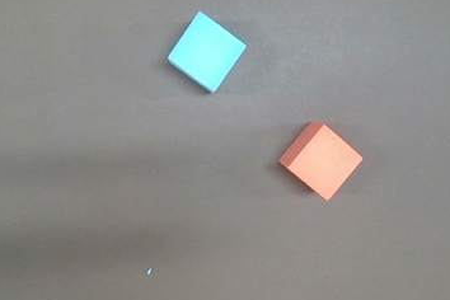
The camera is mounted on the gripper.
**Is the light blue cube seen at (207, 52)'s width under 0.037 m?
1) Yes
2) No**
2) No

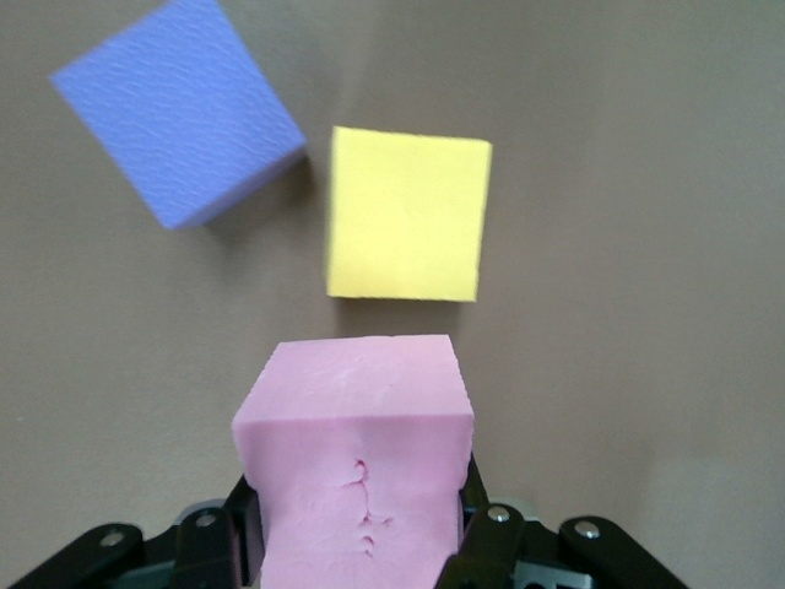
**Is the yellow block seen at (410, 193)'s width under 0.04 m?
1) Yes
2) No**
2) No

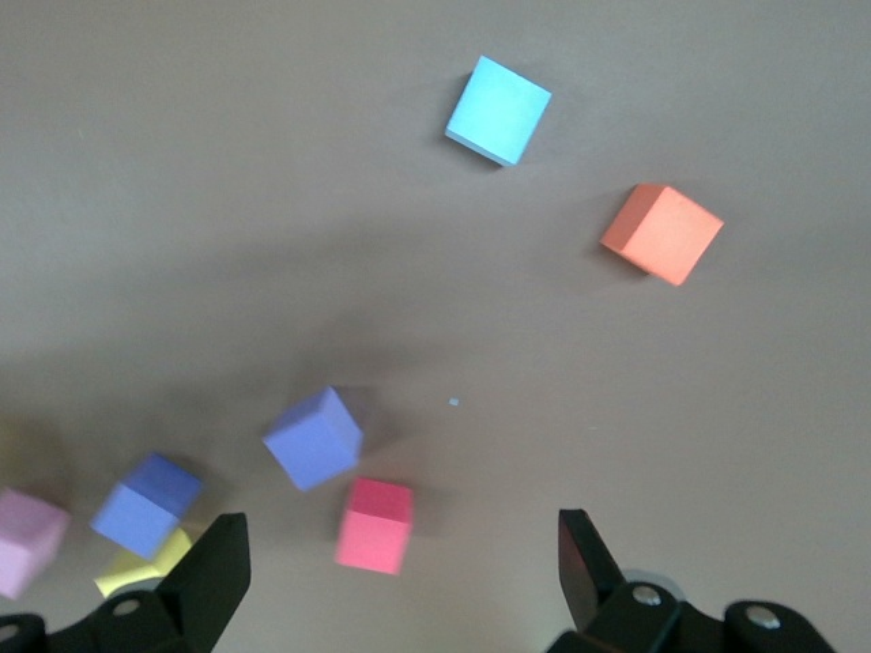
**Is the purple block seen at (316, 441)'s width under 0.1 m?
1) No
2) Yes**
2) Yes

